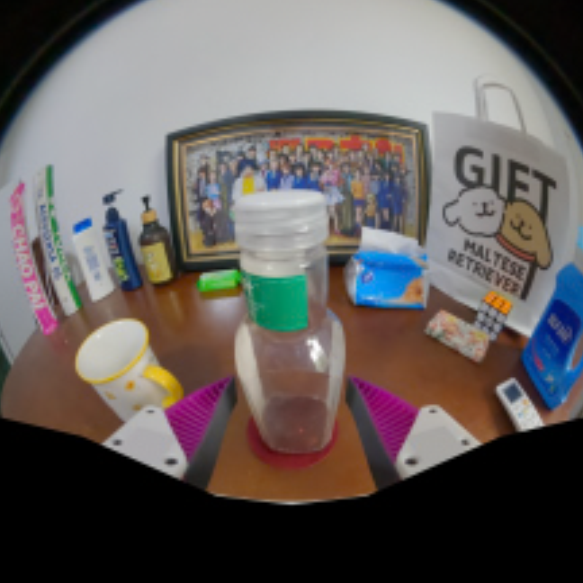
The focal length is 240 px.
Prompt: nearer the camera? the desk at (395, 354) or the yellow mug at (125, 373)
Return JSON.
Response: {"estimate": "yellow mug"}

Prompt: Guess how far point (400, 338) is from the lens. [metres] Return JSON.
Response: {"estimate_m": 0.304}

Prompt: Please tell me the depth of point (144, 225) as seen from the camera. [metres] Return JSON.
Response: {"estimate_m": 0.417}

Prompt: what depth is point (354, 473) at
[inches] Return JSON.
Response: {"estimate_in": 6.1}

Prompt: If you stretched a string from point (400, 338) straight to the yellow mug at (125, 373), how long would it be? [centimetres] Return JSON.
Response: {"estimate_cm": 33.3}

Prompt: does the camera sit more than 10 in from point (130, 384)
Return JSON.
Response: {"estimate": false}

